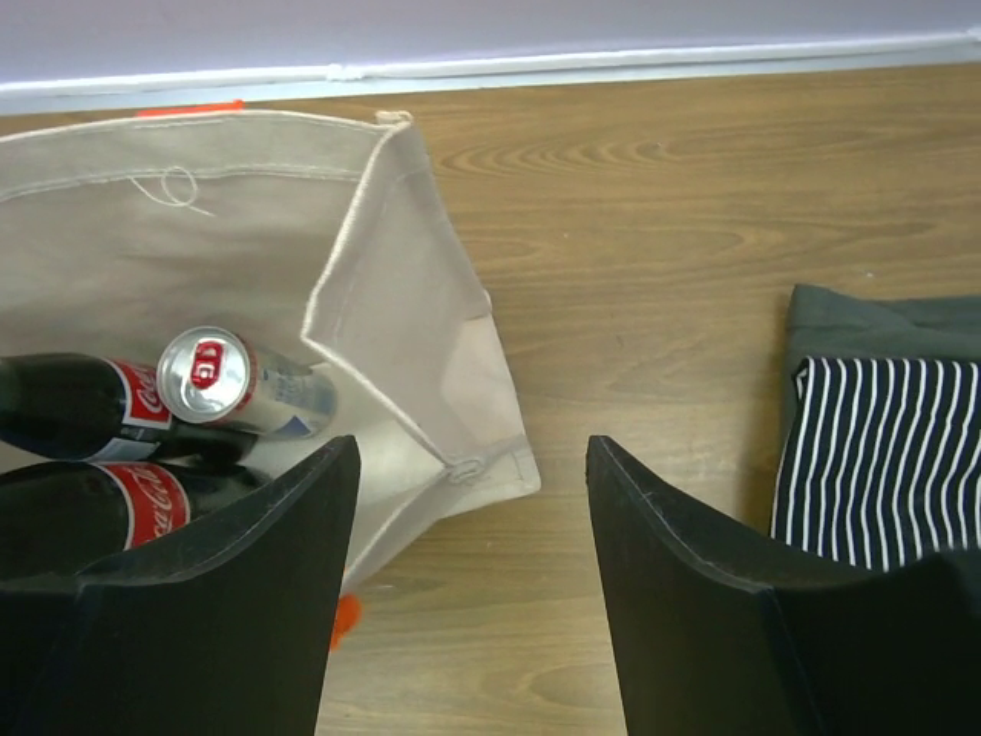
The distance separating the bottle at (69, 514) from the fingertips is 20.3 cm.
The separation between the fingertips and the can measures 21.8 cm.
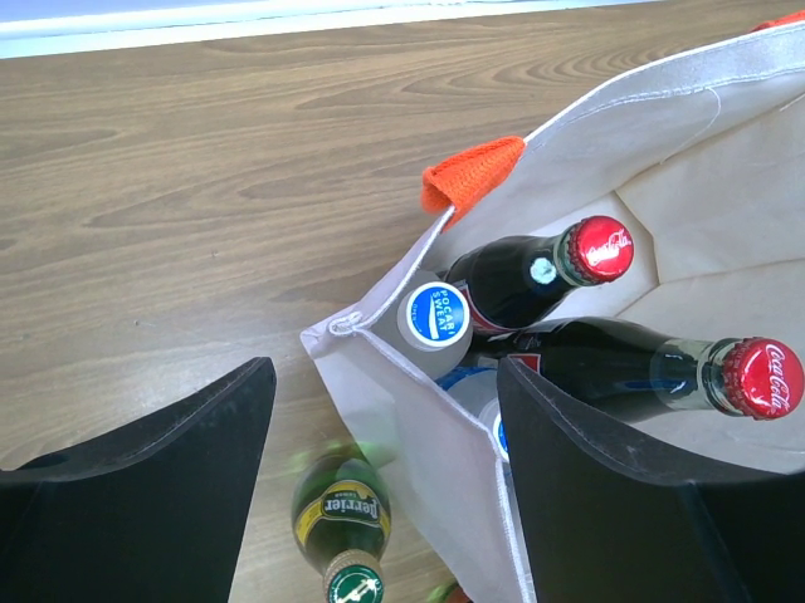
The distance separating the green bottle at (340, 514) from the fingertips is 16.4 cm.
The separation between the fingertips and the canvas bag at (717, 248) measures 34.2 cm.
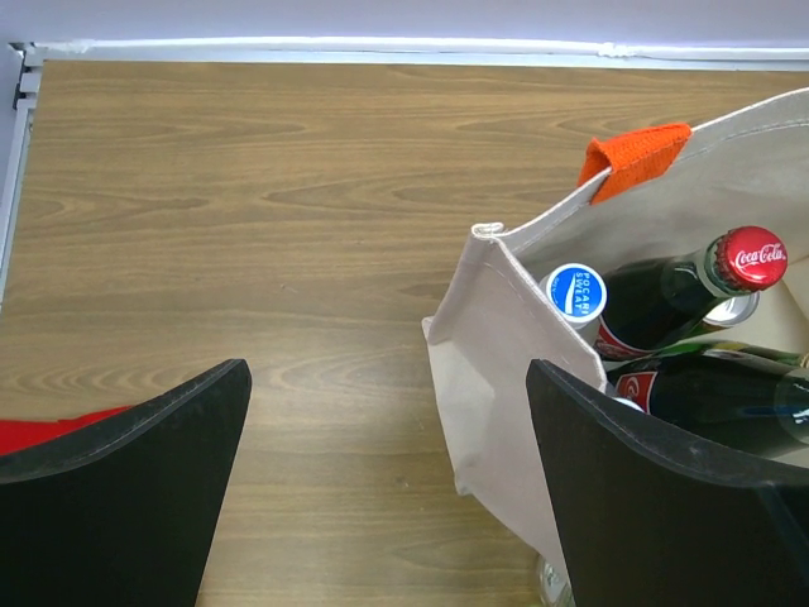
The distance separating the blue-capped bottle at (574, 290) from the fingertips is 12.3 cm.
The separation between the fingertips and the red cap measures 16.1 cm.
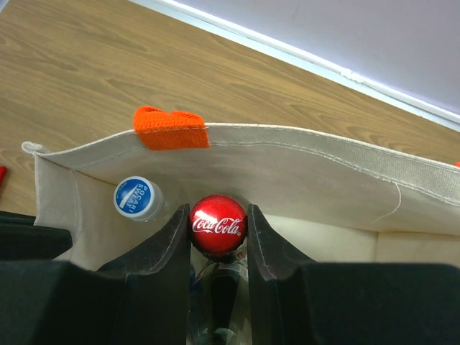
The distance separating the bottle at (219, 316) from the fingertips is 6.5 cm.
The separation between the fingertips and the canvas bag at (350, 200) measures 15.4 cm.
